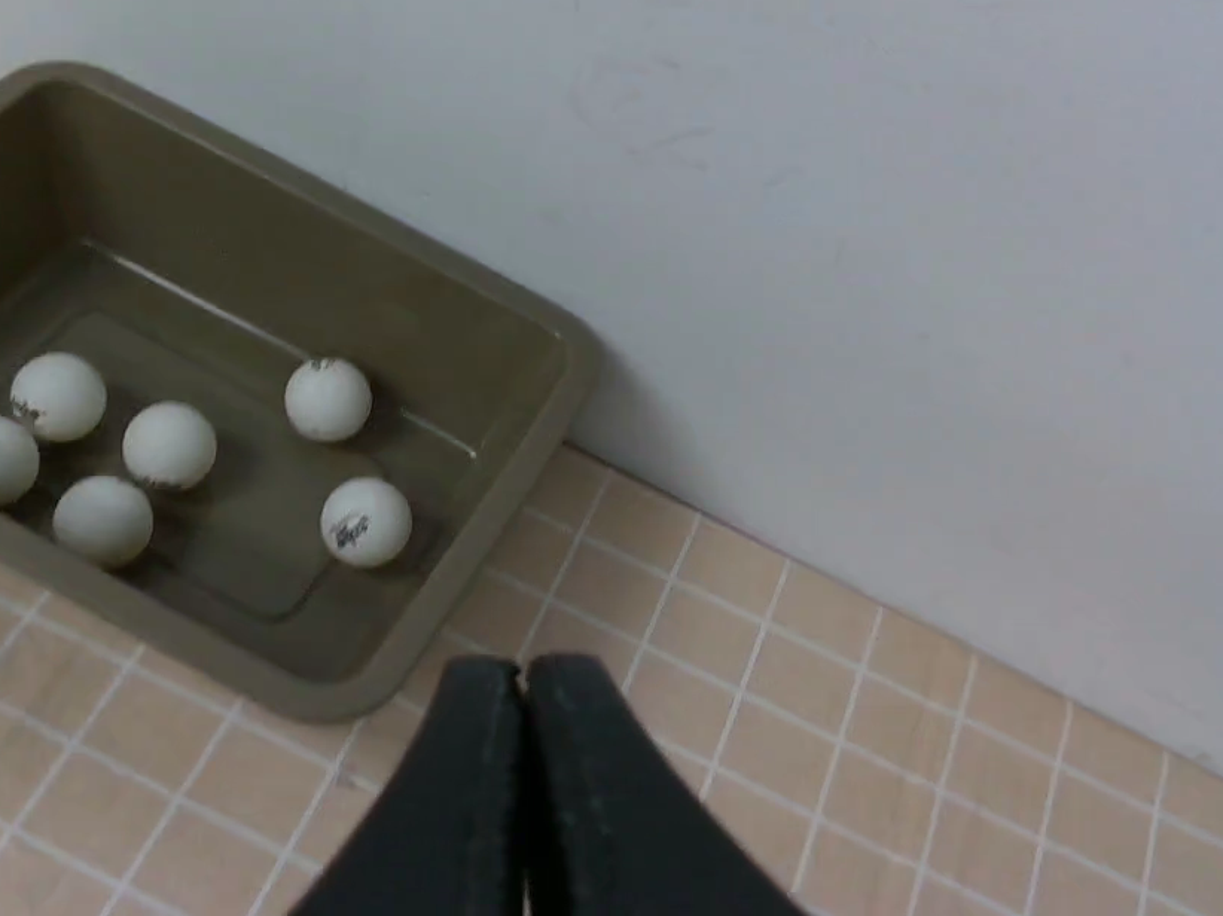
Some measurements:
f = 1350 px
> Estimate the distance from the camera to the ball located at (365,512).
That's 57.9 cm.
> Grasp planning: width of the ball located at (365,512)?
Probably around 3.9 cm.
